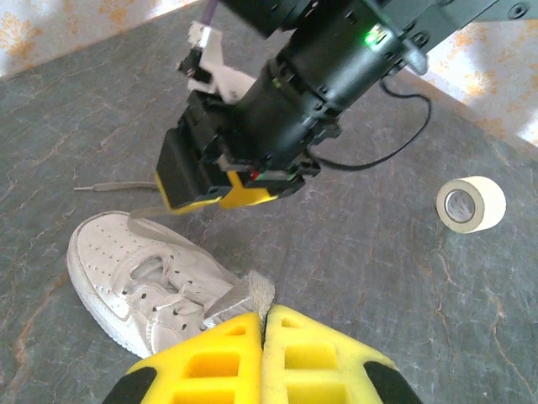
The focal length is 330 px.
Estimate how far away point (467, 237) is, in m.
0.43
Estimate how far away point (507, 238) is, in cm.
44.2
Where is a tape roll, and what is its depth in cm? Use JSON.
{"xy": [472, 202], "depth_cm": 39.3}
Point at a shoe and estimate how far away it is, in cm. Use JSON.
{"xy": [154, 289], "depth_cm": 23.0}
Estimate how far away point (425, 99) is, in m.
0.59
